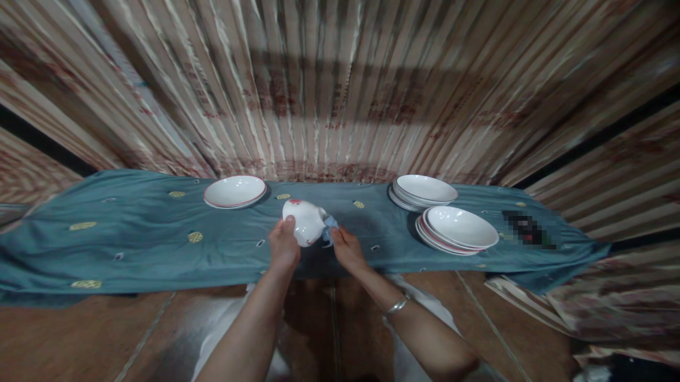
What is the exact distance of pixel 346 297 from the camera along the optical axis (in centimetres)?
69.4

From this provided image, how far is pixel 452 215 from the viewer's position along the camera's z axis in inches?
16.48

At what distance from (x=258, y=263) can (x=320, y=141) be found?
0.87m

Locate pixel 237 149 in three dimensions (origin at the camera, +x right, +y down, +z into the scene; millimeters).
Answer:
(-572, -360, 1002)

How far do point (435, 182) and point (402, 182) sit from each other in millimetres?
113

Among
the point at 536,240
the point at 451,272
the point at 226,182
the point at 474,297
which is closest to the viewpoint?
the point at 226,182

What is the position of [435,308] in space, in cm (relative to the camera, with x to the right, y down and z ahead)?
(18.2, 27.1, 30.8)

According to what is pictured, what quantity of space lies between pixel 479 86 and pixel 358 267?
1098mm

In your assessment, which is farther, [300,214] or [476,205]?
[476,205]

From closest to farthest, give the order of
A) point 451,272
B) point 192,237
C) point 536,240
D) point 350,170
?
point 192,237 < point 536,240 < point 451,272 < point 350,170

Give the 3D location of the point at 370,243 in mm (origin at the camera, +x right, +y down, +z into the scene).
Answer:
(92, 165, 437)

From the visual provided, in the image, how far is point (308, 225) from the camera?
348 mm

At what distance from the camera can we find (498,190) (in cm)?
69.5

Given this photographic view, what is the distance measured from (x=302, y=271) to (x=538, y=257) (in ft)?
2.50

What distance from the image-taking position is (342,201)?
555 mm

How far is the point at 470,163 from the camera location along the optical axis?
107.7 cm

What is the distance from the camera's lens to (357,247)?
327 millimetres

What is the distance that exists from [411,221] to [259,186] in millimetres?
478

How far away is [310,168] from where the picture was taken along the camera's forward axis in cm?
114.0

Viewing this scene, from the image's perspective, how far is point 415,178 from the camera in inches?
21.57

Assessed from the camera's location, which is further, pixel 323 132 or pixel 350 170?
pixel 350 170

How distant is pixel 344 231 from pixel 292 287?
54.7 centimetres

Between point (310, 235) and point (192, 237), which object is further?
point (192, 237)
